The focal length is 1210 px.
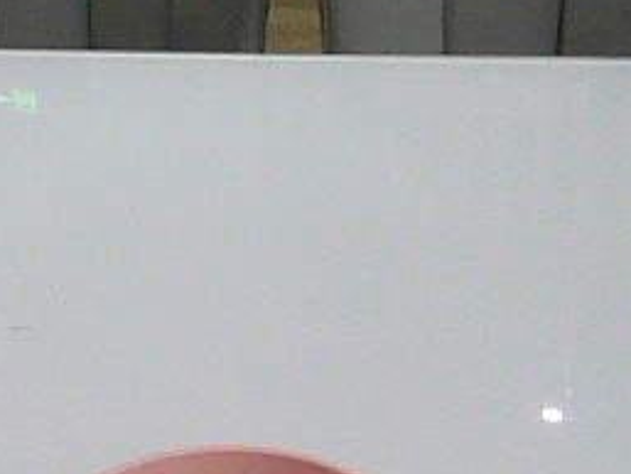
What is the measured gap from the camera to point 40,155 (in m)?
0.773

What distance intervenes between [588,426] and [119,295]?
0.236 m

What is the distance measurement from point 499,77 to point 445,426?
40.2cm

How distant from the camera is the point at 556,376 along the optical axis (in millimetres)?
550

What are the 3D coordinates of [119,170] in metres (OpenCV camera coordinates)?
(-0.122, -0.042, 0.748)

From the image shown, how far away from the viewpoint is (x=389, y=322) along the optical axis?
0.590m

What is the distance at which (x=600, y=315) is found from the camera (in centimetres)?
59.5

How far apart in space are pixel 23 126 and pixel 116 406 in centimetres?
34.3

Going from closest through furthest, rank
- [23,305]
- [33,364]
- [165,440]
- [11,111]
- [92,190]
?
[165,440] → [33,364] → [23,305] → [92,190] → [11,111]

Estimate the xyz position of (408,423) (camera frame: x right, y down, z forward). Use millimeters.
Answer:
(39, 79, 519)

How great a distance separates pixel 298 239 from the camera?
666 millimetres

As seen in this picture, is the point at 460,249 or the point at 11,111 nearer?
the point at 460,249

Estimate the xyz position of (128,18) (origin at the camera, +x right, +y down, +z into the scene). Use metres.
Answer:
(-0.215, -0.254, 1.392)

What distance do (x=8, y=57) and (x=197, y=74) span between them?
0.167 m

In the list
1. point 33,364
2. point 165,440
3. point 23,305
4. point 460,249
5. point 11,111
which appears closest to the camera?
point 165,440

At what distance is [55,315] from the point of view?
596mm

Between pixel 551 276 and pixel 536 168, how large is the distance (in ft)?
0.411

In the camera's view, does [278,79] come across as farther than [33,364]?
Yes

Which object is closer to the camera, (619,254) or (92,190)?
(619,254)

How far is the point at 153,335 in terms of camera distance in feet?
1.902

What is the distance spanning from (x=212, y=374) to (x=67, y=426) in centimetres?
7.2

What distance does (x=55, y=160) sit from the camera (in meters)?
0.765

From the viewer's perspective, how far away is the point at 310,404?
20.93 inches
